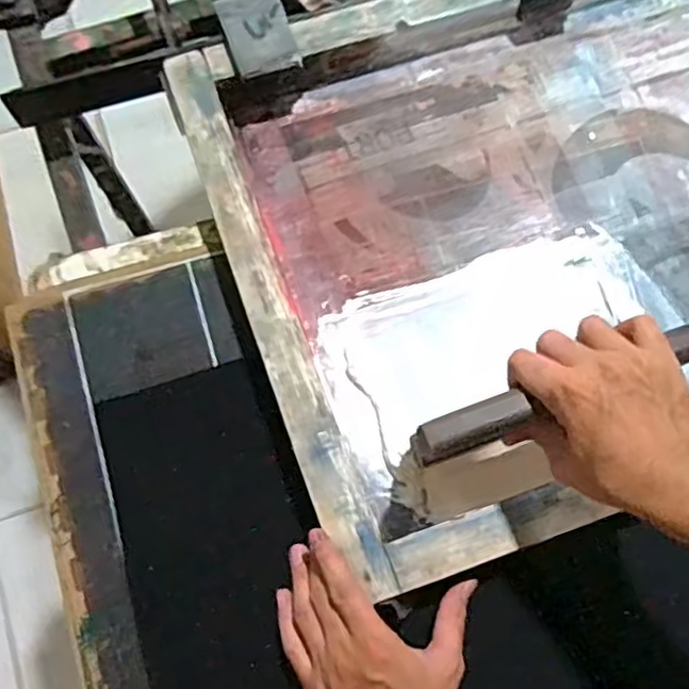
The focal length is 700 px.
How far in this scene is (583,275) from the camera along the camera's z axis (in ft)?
1.880

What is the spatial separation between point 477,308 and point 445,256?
54mm

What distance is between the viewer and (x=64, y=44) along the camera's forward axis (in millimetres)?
733

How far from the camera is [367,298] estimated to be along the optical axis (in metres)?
0.575

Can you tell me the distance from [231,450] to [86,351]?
5.31 inches

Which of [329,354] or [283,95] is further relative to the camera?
[283,95]

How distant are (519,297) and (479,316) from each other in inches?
1.44

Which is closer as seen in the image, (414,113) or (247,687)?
(247,687)

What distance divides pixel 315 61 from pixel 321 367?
0.853ft

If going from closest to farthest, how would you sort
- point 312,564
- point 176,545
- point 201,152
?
point 312,564 < point 176,545 < point 201,152

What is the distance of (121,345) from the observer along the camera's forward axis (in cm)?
57.1

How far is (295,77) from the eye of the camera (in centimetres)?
62.6

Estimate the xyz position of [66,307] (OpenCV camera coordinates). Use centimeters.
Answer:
(-21.8, -2.5, 59.0)

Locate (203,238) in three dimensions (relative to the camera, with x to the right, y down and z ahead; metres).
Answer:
(-0.113, -0.083, 0.610)

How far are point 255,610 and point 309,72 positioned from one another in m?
0.445

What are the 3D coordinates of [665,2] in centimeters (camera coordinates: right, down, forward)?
(29.7, -31.0, 66.5)

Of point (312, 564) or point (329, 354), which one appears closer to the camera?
point (312, 564)

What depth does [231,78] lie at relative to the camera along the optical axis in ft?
2.056

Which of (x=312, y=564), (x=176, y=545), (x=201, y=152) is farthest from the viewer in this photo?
(x=201, y=152)

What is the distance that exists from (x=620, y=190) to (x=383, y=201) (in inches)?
7.93

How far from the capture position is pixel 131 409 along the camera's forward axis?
0.553 m

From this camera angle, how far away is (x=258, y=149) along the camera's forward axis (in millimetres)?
631

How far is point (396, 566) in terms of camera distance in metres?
0.463
